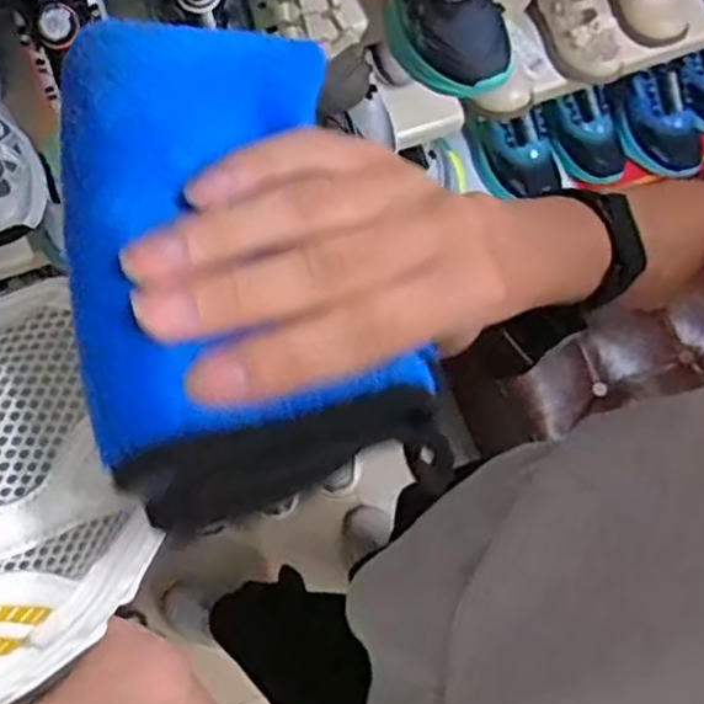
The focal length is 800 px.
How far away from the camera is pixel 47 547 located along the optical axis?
218 mm

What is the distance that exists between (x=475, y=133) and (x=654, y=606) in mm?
956

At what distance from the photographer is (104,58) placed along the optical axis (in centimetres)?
22.3

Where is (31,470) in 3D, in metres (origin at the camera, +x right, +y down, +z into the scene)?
(-0.088, 0.032, 0.212)

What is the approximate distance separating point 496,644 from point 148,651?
0.812ft

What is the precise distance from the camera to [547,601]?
42.7cm

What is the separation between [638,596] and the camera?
0.37 metres

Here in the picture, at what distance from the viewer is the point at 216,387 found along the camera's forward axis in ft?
0.66

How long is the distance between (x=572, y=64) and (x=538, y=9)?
0.09m

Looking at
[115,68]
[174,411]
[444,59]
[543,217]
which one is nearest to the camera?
[174,411]

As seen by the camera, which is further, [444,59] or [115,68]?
[444,59]

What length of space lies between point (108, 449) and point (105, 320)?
3.2cm

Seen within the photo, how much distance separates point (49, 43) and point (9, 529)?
56.3cm

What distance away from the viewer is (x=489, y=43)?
0.71m

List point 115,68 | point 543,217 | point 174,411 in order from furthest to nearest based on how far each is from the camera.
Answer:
point 543,217
point 115,68
point 174,411

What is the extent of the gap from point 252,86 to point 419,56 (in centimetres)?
54.0

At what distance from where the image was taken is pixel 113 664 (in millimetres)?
250

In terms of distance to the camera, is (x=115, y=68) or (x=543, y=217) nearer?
(x=115, y=68)

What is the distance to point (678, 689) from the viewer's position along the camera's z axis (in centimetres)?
31.9

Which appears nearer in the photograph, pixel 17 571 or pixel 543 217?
pixel 17 571

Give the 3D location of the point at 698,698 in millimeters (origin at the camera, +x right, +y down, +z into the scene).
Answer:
(119, 120, 309)

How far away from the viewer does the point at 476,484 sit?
24.55 inches

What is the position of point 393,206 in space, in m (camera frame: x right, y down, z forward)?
(0.012, -0.045, 0.244)
